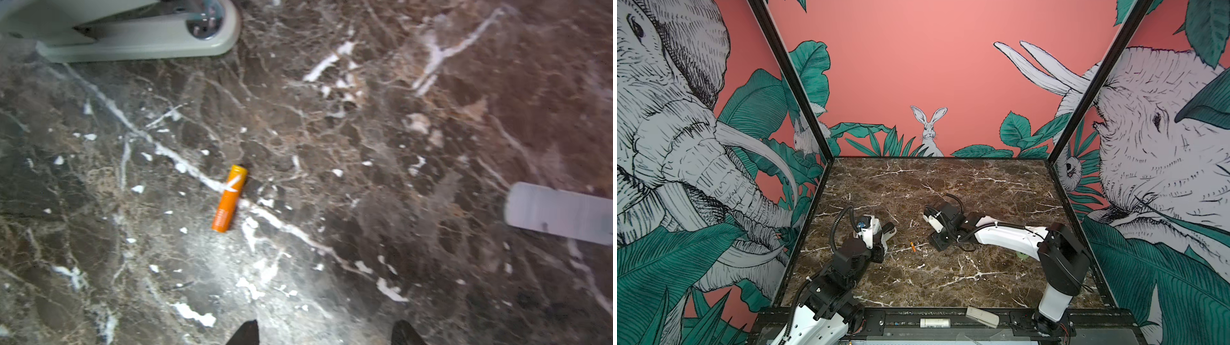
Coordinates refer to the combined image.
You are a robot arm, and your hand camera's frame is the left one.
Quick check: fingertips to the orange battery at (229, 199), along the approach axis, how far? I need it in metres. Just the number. 0.08
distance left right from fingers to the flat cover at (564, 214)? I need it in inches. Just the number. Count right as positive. +6
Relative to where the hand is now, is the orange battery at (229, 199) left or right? left
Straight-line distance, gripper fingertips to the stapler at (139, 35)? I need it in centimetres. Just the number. 21
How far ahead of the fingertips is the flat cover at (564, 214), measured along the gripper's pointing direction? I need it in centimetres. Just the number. 6
